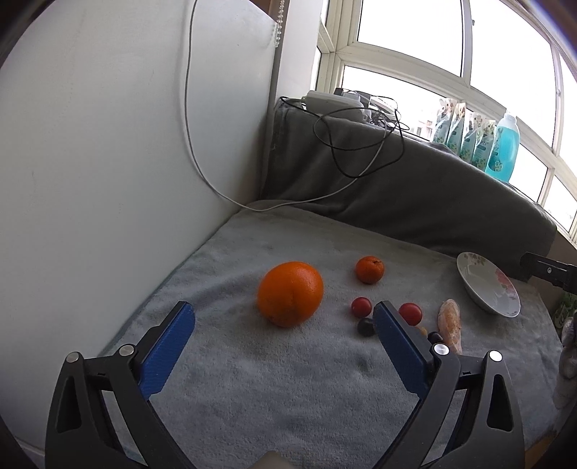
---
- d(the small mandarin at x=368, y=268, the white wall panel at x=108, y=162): 32.0 cm.
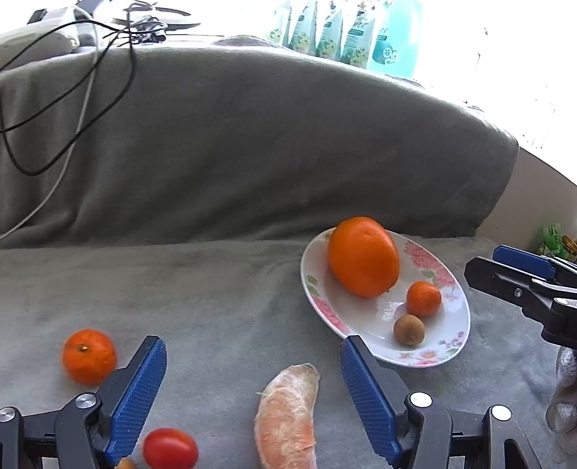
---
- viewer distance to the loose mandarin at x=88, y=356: 15.3 cm.
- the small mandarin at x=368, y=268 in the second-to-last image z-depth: 28.5 cm.
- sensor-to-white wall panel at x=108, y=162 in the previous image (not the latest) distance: 13.4 cm.
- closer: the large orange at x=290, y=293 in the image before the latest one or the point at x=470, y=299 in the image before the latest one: The large orange at x=290, y=293 in the image before the latest one.
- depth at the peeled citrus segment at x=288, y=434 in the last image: 15.1 cm.
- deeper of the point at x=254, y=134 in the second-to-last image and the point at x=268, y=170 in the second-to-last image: The point at x=268, y=170 in the second-to-last image.
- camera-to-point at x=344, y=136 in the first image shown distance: 37.4 cm.
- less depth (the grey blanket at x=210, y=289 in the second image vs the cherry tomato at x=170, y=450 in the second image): The cherry tomato.
